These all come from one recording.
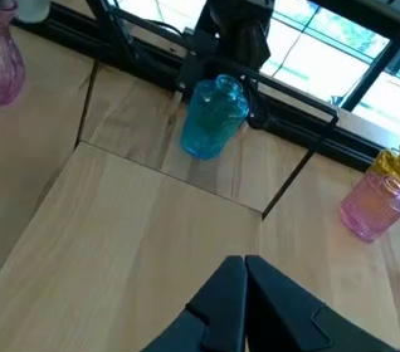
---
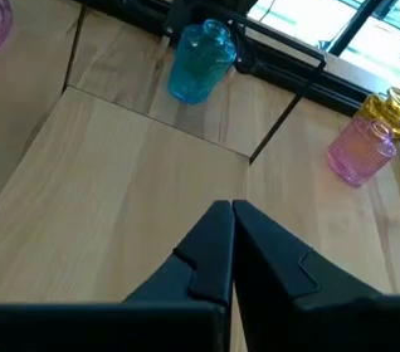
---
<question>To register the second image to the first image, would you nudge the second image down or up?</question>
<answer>Down.</answer>
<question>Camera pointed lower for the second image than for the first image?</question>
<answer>Yes.</answer>
